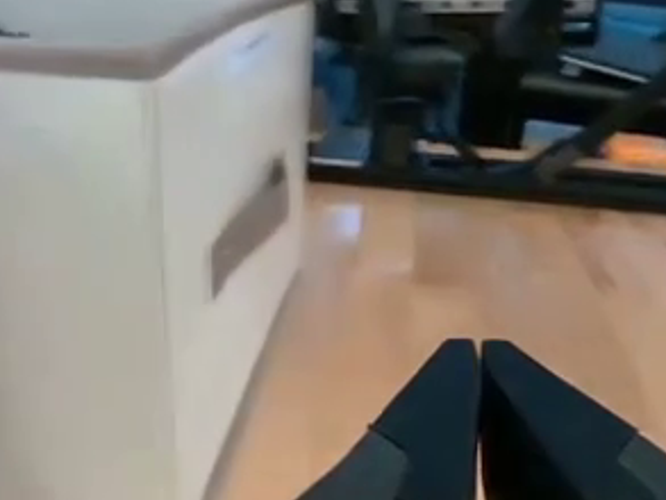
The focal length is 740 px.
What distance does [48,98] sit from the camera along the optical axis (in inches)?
8.76

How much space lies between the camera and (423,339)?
0.464 metres

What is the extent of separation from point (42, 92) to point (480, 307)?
35.2 centimetres

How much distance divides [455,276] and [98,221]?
0.353 metres

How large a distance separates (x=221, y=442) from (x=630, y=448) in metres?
0.292

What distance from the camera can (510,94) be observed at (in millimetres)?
932

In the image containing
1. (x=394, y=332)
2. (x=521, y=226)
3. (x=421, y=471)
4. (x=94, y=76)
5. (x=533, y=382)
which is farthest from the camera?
(x=521, y=226)

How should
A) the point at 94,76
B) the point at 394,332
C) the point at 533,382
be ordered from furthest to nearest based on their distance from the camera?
1. the point at 394,332
2. the point at 94,76
3. the point at 533,382

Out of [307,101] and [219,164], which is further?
[307,101]

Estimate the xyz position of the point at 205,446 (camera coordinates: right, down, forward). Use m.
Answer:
(-0.053, 0.084, 0.318)

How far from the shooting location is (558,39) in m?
0.456

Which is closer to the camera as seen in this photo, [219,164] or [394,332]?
[219,164]

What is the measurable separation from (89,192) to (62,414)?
90mm

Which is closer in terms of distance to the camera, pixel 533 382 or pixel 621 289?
pixel 533 382

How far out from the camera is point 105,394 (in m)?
0.269

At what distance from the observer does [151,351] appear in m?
0.261

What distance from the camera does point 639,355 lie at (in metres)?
0.463

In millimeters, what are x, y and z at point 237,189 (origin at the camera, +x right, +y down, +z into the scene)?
(-42, -27, 337)

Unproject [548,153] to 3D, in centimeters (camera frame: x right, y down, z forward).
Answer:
(21.0, -9.4, 70.0)

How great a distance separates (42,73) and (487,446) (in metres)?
0.182

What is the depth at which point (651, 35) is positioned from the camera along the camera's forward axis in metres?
1.011

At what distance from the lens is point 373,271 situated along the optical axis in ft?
1.795
